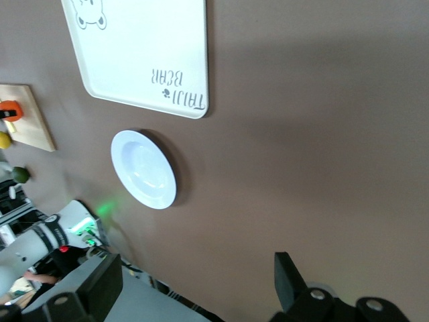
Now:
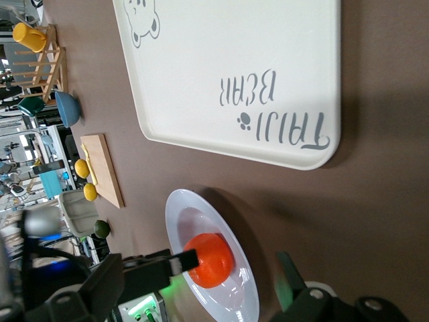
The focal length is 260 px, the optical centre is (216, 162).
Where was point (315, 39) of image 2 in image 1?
[198, 64]
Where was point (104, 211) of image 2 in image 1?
[22, 158]
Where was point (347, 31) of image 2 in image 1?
[210, 64]
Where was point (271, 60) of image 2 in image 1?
[179, 65]
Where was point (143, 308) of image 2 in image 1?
[83, 226]
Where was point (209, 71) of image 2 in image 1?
[145, 62]
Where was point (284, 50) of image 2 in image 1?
[186, 64]
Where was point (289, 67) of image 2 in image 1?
[188, 72]
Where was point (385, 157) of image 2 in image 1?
[223, 114]
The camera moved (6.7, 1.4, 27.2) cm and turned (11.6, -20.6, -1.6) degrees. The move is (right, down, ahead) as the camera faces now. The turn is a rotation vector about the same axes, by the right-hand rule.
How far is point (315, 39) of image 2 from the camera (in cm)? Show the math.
In image 1: (198, 64)
Lens distortion: small
Corrected for the turn = (198, 64) rotated by (-11.6, 20.6, 1.6) degrees = (294, 119)
Shift in y = 119 − 39 = 80 px
Pixels from centre = 119 − 162 = -43 px
Depth = (focal length × move down − pixels from centre × move ahead) ÷ shift = (260 × 1.4 − (-43) × 27.2) ÷ 80 = (364 − (-1169.6)) ÷ 80 = 1533.6 ÷ 80 = 19.2 cm
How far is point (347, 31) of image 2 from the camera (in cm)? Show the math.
In image 1: (210, 64)
Lens distortion: small
Corrected for the turn = (210, 64) rotated by (-11.6, 20.6, 1.6) degrees = (307, 118)
Shift in y = 118 − 31 = 87 px
Pixels from centre = 118 − 162 = -44 px
Depth = (focal length × move down − pixels from centre × move ahead) ÷ shift = (260 × 1.4 − (-44) × 27.2) ÷ 87 = (364 − (-1196.8)) ÷ 87 = 1560.8 ÷ 87 = 17.9 cm
